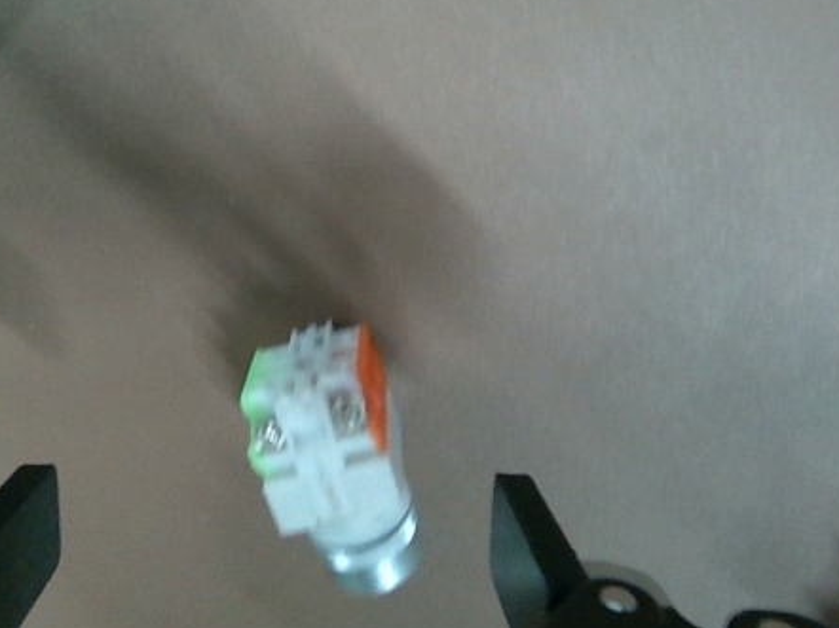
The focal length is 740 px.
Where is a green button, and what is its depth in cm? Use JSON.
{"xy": [327, 456], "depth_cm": 16.3}
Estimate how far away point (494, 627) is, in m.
0.222
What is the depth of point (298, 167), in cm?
17.8
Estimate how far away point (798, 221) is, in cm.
17.3
